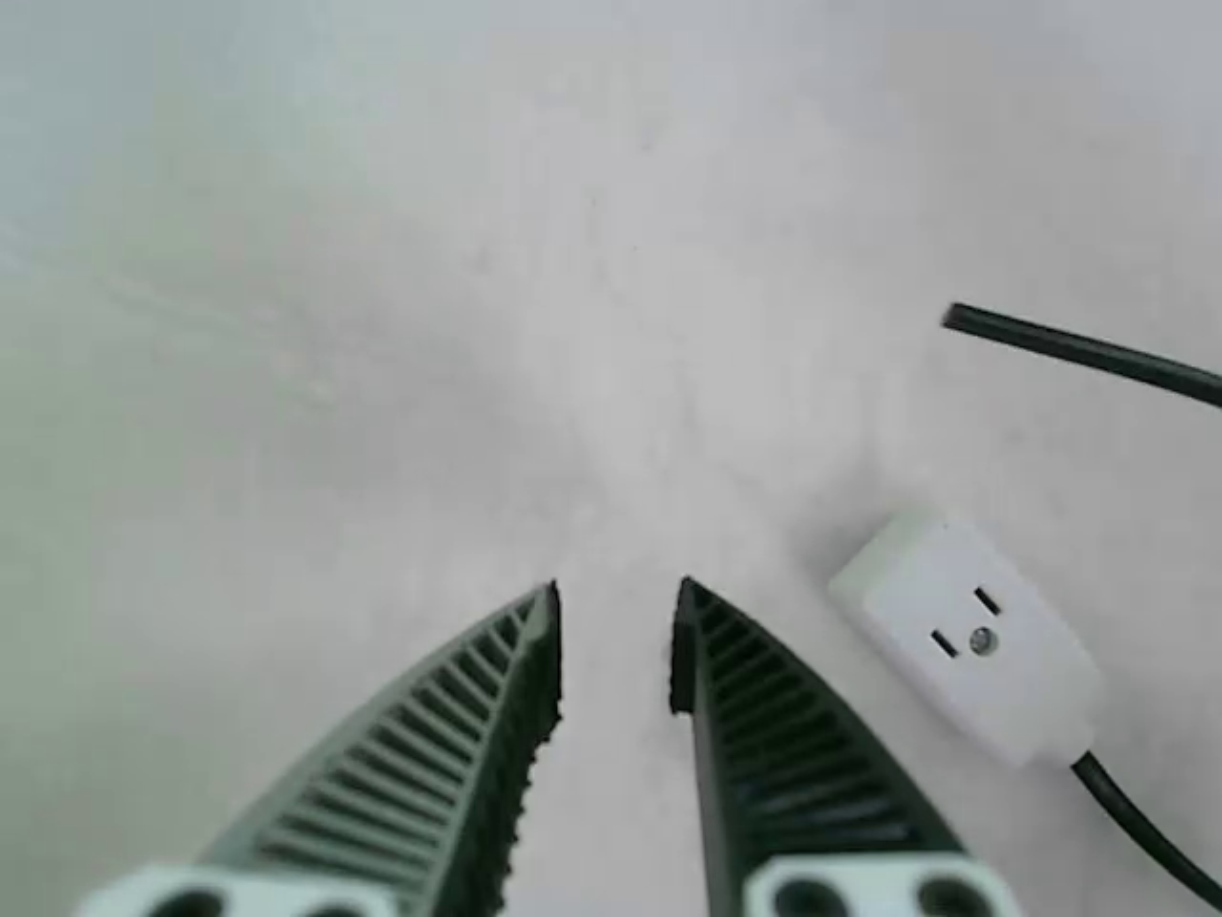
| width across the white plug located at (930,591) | 2.8 cm |
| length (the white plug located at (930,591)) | 5.6 cm |
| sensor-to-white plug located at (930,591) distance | 15.7 cm |
